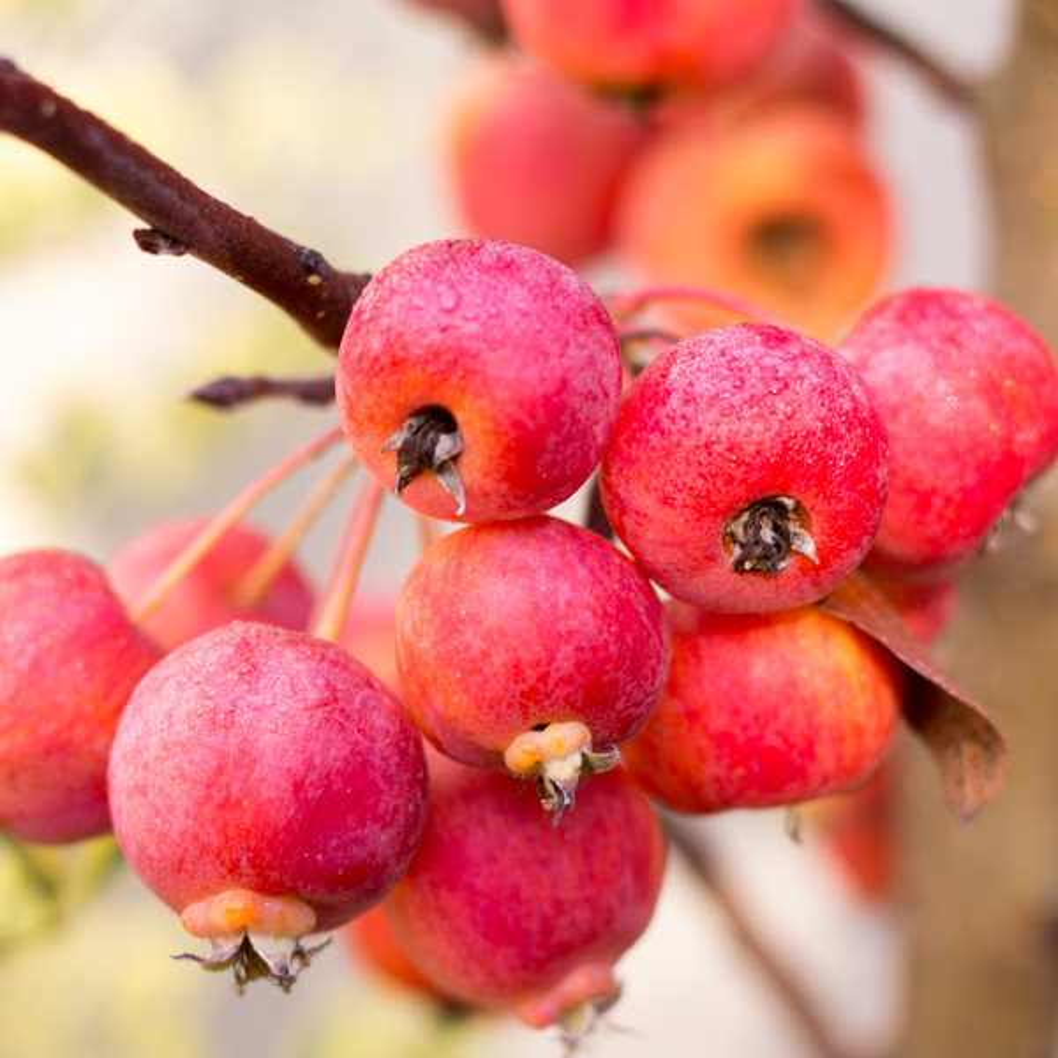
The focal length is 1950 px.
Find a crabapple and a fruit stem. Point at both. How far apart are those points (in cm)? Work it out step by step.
Crabapple: pixel (265, 792), depth ~ 13.2 cm
Fruit stem: pixel (228, 522), depth ~ 16.3 cm
Gap in the image plane ~ 2.0 cm
Depth gap = 16.3 - 13.2 = 3.1 cm
Total distance = sqrt(gap in the image plane**2 + depth gap**2) = sqrt(2.0**2 + 3.1**2) = 3.7 cm
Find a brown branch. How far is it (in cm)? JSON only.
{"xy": [263, 388], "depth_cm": 16.4}
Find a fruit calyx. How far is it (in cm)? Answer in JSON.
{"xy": [253, 935], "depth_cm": 13.5}
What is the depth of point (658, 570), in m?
0.137
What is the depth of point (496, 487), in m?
0.129
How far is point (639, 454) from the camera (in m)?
0.134
